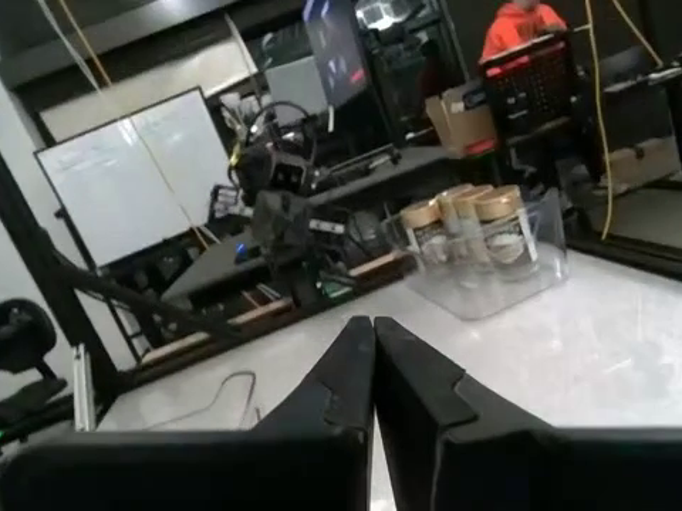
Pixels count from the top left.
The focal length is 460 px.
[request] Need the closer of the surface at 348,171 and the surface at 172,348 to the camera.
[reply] The surface at 172,348
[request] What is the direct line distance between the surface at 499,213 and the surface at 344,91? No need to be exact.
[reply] 0.8m
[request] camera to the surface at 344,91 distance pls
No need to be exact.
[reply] 1.2m
